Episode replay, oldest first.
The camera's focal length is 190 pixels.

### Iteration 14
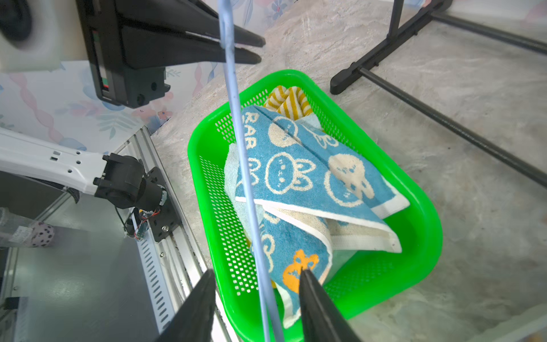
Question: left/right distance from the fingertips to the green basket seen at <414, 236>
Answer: Right: 0.165 m.


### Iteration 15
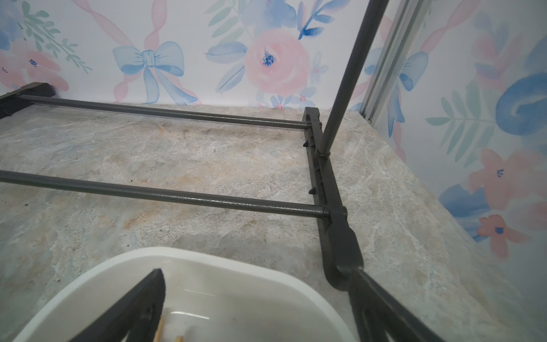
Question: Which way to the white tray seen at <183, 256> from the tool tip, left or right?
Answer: Left.

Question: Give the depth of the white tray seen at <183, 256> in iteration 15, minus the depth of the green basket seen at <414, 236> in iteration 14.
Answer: -0.087 m.

